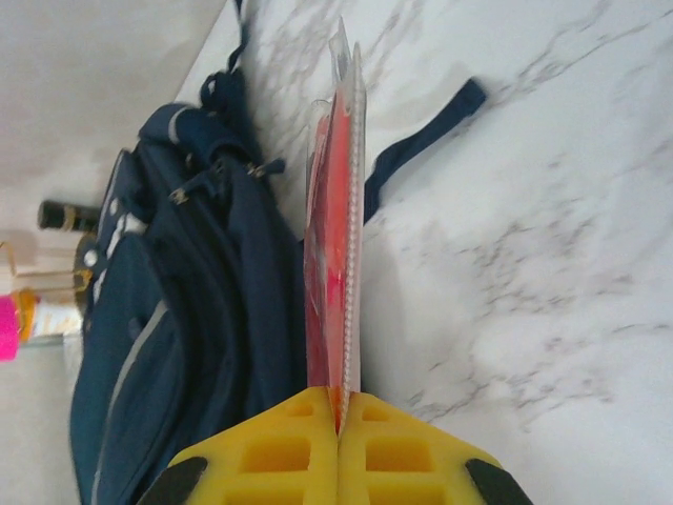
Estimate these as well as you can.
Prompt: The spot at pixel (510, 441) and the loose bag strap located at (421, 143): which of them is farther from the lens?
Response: The farther one is the loose bag strap located at (421, 143).

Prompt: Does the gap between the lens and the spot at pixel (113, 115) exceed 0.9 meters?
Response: no

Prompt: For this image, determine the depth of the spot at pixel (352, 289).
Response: Somewhere near 0.080 meters.

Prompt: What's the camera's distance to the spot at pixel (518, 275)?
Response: Roughly 0.216 meters.

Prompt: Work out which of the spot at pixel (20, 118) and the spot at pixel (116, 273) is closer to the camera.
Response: The spot at pixel (116, 273), by the look of it.

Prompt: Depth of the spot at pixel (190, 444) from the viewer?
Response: It's about 0.244 meters away.

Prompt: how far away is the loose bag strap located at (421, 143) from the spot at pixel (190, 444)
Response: I'd say 0.229 meters.

